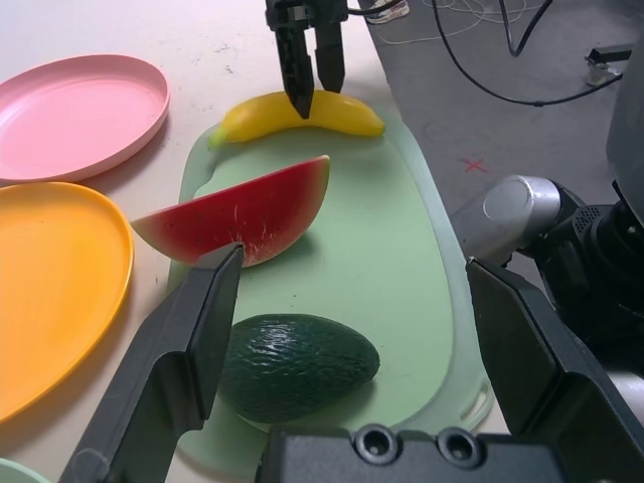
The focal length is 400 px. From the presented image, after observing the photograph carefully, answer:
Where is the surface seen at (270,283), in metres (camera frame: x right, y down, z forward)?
(-0.035, 0.028, 0.278)

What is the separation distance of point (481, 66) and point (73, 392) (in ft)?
6.777

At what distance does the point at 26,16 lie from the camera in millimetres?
585

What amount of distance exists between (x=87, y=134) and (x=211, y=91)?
0.438 feet

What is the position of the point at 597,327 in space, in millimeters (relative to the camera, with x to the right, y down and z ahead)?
(257, 78, 366)

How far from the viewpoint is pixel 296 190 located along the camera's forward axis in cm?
24.7

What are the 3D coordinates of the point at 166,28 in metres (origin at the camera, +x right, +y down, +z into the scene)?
(-0.208, -0.291, 0.533)

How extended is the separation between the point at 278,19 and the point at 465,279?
9.47 inches

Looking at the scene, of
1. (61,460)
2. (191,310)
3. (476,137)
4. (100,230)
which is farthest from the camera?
(476,137)

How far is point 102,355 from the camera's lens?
0.259 meters

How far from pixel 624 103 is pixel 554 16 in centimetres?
228.8

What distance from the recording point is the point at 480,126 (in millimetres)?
1614

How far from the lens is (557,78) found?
173.4 centimetres

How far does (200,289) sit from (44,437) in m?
0.216

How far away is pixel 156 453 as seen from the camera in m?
0.076

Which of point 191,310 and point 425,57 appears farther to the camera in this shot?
point 425,57

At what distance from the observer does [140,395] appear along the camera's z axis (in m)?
0.069

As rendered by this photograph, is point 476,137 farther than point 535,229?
Yes

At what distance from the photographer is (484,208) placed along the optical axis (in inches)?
18.10

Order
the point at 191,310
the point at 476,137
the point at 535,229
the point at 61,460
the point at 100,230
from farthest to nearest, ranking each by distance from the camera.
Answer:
the point at 476,137
the point at 535,229
the point at 100,230
the point at 61,460
the point at 191,310

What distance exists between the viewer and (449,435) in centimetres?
6.1

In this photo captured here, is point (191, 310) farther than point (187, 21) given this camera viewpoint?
No

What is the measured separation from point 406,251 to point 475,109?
1625mm
